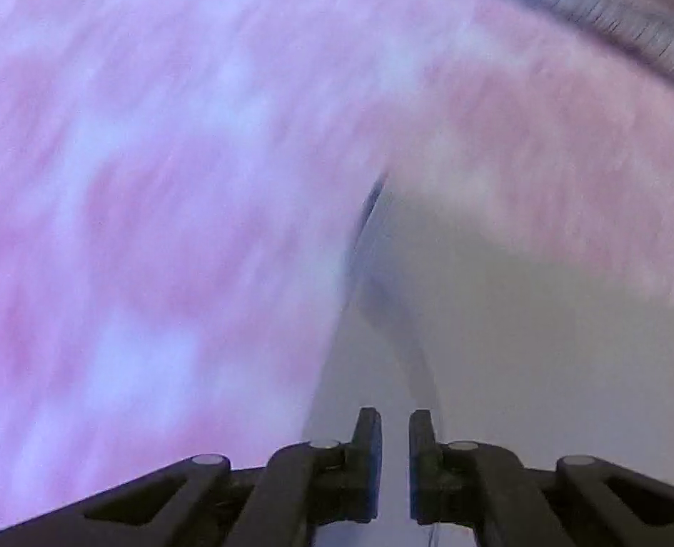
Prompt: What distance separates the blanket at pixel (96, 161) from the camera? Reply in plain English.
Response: Looks like 25.9cm.

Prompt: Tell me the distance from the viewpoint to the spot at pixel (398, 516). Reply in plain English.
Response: I'd say 19.1cm.

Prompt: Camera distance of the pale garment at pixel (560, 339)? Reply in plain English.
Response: Close to 28.0cm.

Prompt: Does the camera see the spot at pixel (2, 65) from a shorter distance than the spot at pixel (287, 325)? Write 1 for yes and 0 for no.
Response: 0

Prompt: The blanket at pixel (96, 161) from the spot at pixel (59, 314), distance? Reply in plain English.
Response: I get 9.3cm.

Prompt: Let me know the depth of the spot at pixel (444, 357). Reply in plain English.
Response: Around 25.1cm.

